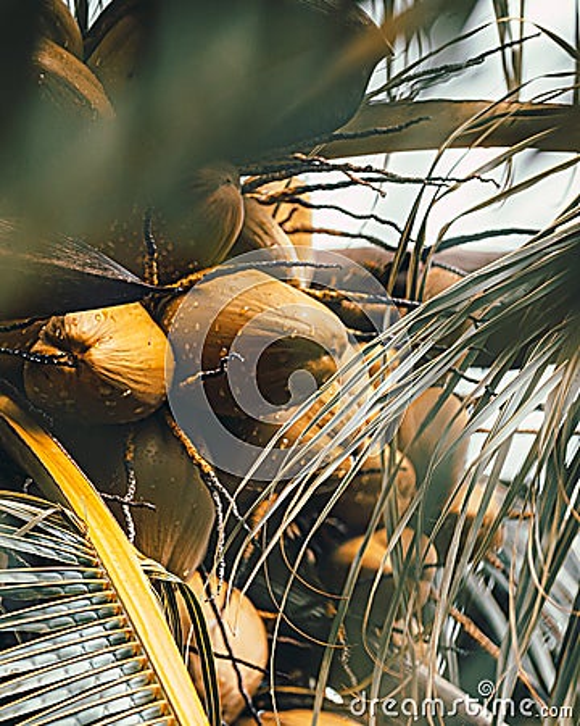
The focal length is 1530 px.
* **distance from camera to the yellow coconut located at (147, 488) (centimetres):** 170.5
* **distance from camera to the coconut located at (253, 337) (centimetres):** 170.0
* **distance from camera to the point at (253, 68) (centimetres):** 153.8
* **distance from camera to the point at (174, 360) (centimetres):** 167.1
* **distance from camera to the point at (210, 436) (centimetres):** 172.7
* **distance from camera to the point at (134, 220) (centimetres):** 162.1
